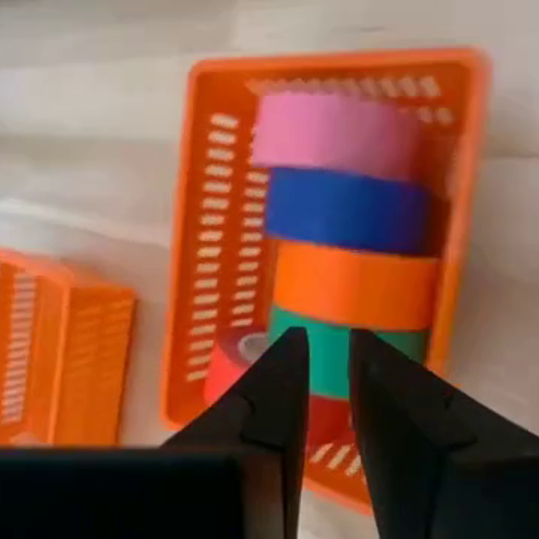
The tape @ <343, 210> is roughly 23 mm across.
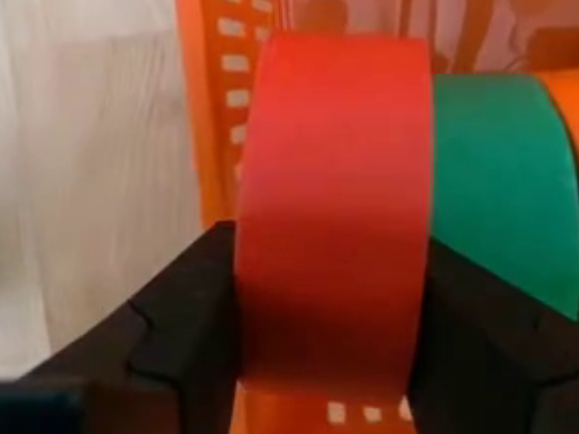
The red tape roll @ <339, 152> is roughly 24 mm across.
